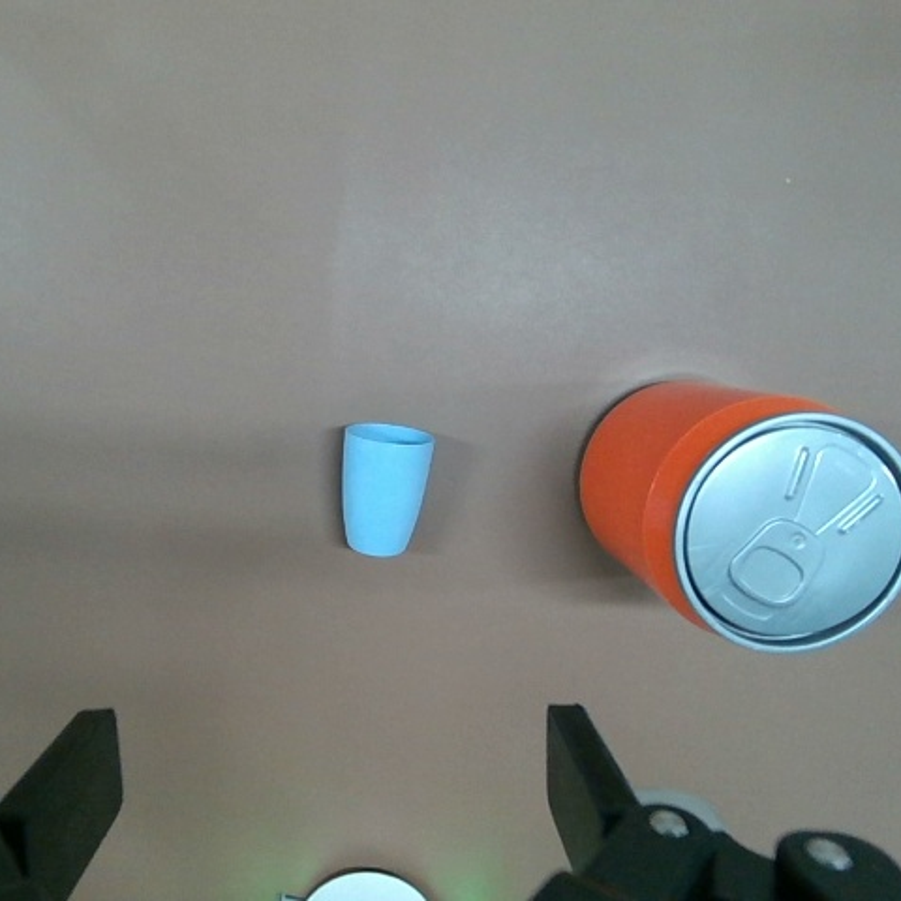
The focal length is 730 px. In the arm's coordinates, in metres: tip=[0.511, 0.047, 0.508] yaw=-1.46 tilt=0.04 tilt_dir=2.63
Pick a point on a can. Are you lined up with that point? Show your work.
Can: pixel (763, 507)
Going straight down, the gripper lands at: (375, 447)
Gap right in the image: about 0.258 m
Gap up in the image: about -0.024 m
Image right, in the arm's axes = (cos(yaw), sin(yaw)) = (cos(-1.46), sin(-1.46)) = (0.111, -0.994)
Image up, in the arm's axes = (-sin(yaw), cos(yaw)) = (0.994, 0.111)
Move = gap right * image right + gap up * image up = 0.258 * (0.111, -0.994) + (-0.024) * (0.994, 0.111) = (0.005, -0.259) m
Target = tip + move = (0.511, 0.047) + (0.005, -0.259) = (0.516, -0.212) m
Length of the move = sqrt(0.005^2 + (-0.259)^2) = 0.259 m
Lined up (within 0.02 m)? 0.259 >= 0.02, so no
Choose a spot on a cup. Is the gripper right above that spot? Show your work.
Cup: pixel (387, 458)
Going straight down, the gripper lands at: (375, 447)
Gap right in the image: about 0.010 m
Gap up in the image: about -0.009 m
Image right, in the arm's axes = (cos(yaw), sin(yaw)) = (cos(-1.46), sin(-1.46)) = (0.111, -0.994)
Image up, in the arm's axes = (-sin(yaw), cos(yaw)) = (0.994, 0.111)
Move = gap right * image right + gap up * image up = 0.010 * (0.111, -0.994) + (-0.009) * (0.994, 0.111) = (-0.008, -0.011) m
Target = tip + move = (0.511, 0.047) + (-0.008, -0.011) = (0.503, 0.036) m
Length of the move = sqrt((-0.008)^2 + (-0.011)^2) = 0.014 m
Lined up (within 0.02 m)? 0.014 < 0.02, so yes
